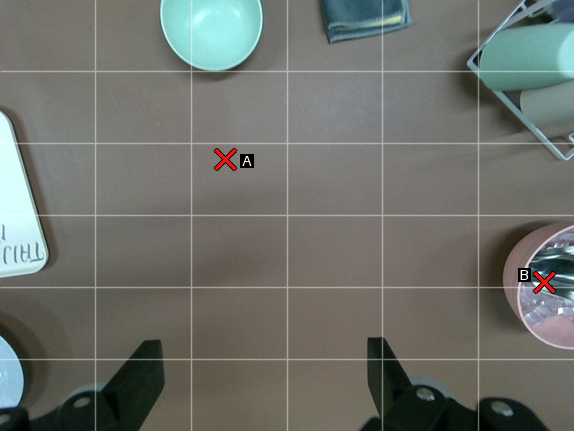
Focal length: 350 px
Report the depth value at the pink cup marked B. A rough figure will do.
The depth of the pink cup marked B is 535 millimeters.

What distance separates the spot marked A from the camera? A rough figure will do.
The depth at the spot marked A is 545 millimeters.

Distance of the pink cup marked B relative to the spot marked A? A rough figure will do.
Measured point to point, the spot marked A and the pink cup marked B are 534 millimeters apart.

